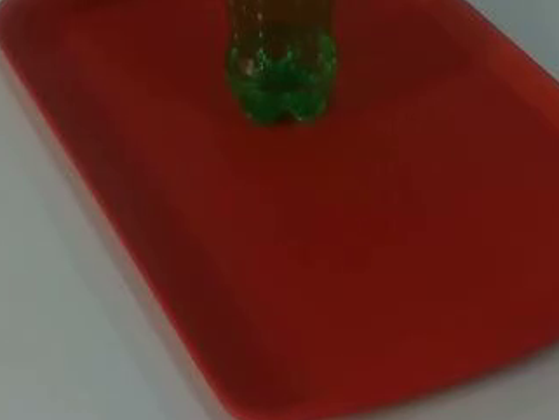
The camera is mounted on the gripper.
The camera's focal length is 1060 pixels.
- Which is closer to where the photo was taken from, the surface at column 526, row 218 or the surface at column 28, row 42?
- The surface at column 526, row 218
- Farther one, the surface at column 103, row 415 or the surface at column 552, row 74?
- The surface at column 552, row 74
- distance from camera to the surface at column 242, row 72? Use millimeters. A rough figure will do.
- About 578 millimetres
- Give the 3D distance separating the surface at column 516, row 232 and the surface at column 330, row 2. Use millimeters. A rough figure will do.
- About 148 millimetres
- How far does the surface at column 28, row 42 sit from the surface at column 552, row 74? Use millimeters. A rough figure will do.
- About 303 millimetres
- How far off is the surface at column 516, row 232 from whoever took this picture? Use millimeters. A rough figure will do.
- About 535 millimetres
